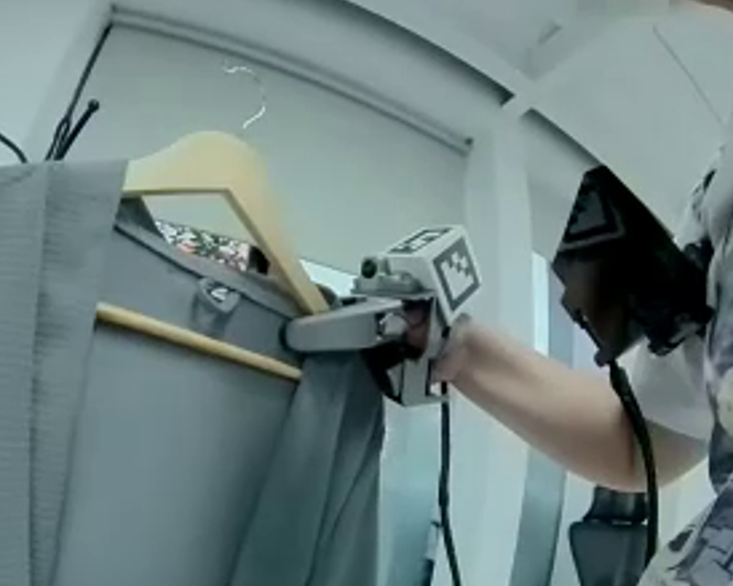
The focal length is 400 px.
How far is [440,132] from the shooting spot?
1.740 meters

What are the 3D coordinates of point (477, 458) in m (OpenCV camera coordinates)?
(0.388, 0.530, 1.281)

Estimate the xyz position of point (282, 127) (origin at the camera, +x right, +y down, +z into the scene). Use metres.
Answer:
(-0.265, -0.572, 1.376)

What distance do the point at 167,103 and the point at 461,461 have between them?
5.013 ft

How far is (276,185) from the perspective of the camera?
1.297 m

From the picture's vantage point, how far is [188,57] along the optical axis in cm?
128.5

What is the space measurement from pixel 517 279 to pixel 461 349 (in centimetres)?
121.8

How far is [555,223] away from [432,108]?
2.529ft

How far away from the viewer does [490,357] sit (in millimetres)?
411

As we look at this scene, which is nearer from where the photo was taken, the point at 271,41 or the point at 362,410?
the point at 362,410

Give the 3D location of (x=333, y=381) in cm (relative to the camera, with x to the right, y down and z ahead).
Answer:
(-2.6, 7.1, 32.6)

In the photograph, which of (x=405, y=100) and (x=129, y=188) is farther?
(x=405, y=100)

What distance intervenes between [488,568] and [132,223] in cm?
142.3

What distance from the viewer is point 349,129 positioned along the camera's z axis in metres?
1.517

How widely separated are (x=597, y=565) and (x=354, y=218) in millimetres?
1675

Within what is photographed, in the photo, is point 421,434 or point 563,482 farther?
point 563,482

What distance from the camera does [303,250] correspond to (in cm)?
127.6

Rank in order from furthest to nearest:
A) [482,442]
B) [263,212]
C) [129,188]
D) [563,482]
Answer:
[563,482] > [482,442] > [263,212] > [129,188]

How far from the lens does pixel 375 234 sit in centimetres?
143.8

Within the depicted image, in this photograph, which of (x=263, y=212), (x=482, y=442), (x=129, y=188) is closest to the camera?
(x=129, y=188)

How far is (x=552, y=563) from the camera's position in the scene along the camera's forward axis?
67.97 inches

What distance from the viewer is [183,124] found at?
1201mm

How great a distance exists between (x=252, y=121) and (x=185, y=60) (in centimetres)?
33.1
